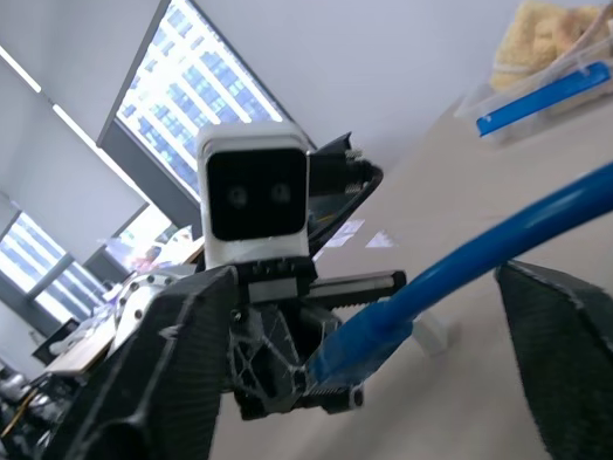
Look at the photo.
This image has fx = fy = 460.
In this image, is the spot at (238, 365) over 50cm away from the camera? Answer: nope
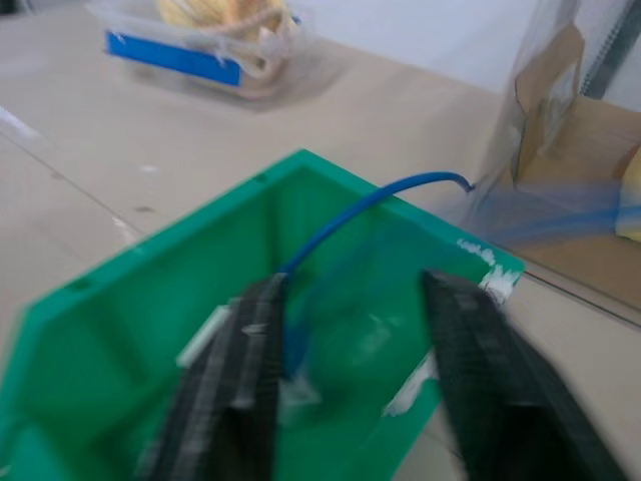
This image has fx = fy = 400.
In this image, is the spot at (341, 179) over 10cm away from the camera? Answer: yep
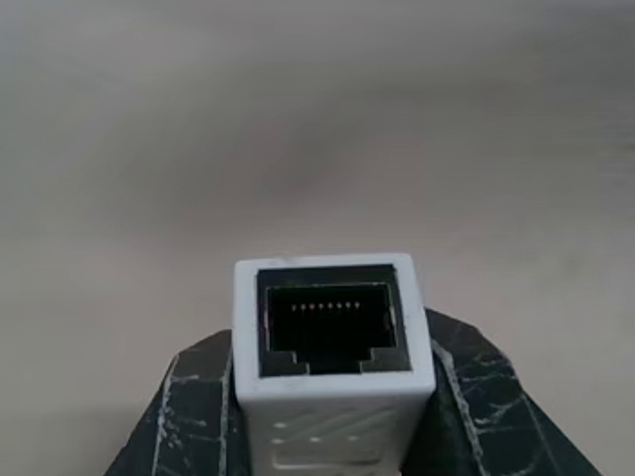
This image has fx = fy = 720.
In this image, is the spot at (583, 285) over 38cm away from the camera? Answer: nope
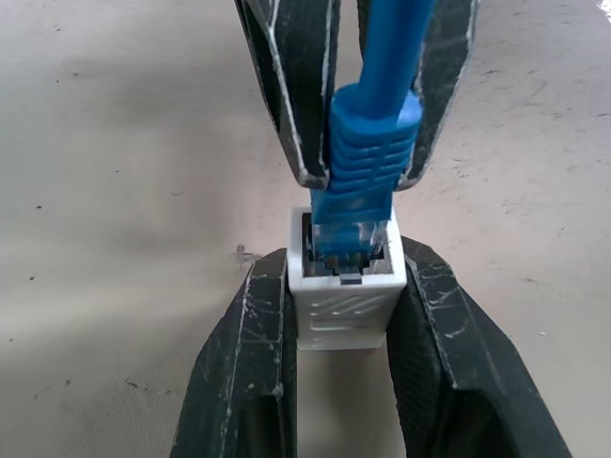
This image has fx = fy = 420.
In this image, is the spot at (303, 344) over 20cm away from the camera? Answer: nope
